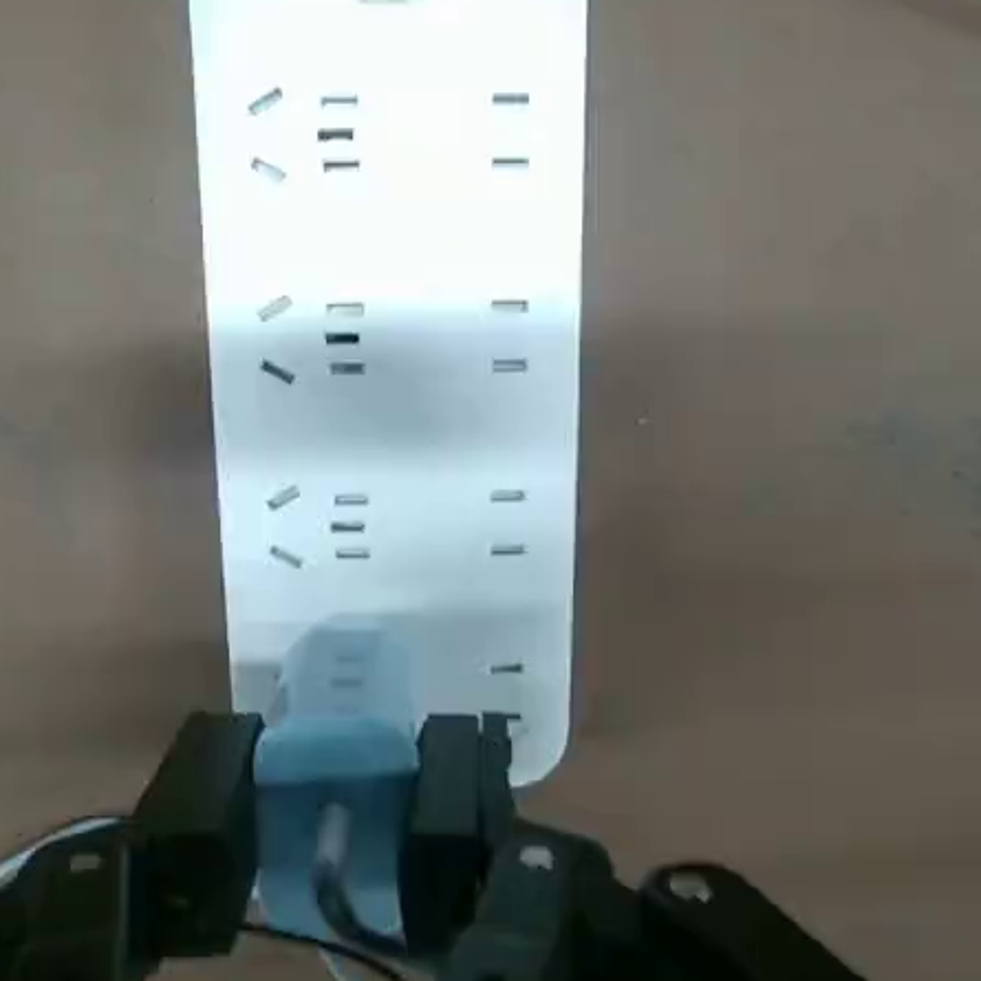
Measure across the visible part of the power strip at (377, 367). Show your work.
Actual span: about 7.7 cm
Edges: (212, 367), (576, 367)
Apparent span = 576 - 212 = 364 px
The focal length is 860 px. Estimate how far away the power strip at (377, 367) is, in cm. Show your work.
Distance = focal length * actual span / apparent span = 860 * 7.7 / 364 = 18.2 cm
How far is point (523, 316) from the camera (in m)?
0.180
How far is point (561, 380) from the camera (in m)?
0.183
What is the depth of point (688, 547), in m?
0.215
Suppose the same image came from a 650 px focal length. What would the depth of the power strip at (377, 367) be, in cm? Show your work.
Distance = focal length * actual span / apparent span = 650 * 7.7 / 364 = 13.8 cm
